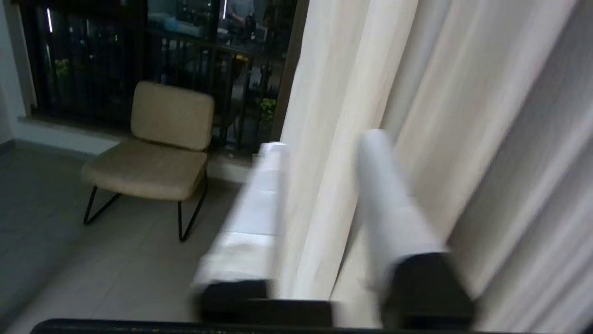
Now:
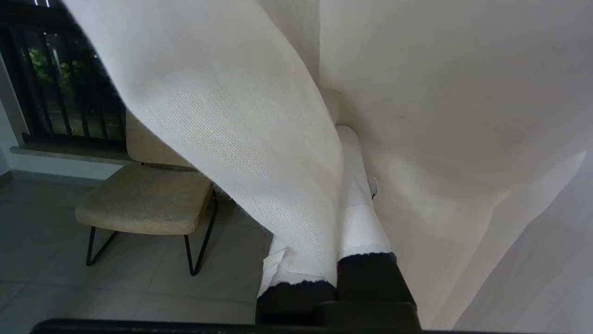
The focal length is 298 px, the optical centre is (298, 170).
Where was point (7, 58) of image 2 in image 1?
[29, 33]
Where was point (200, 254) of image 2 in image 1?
[189, 225]
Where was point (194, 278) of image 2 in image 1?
[182, 244]
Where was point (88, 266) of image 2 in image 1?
[84, 226]
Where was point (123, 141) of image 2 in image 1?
[127, 119]
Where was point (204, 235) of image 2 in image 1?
[193, 211]
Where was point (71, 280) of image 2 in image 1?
[67, 236]
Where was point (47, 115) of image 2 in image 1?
[56, 90]
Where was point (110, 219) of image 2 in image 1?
[113, 180]
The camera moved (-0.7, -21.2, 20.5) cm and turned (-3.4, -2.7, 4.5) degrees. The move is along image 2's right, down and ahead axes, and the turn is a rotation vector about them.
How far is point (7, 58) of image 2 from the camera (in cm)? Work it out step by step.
Match in image 1: (29, 33)
Lens distortion: too large to triangulate
Depth ≈ 181.0 cm
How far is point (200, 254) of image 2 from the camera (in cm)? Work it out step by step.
Match in image 1: (189, 225)
Lens distortion: small
Corrected for the turn = (189, 225) rotated by (3.4, 2.7, -4.5) degrees = (209, 214)
Parallax in y = 214 - 254 = -40 px
Pixels from centre = 214 - 170 = 44 px
Depth = (focal length × move down - pixels from centre × move ahead) / parallax = (298 × (-21.2) - 44 × 20.5) / (-40) = (-6317.6 - 902) / (-40) = -7219.6 / (-40) = 180.5 cm
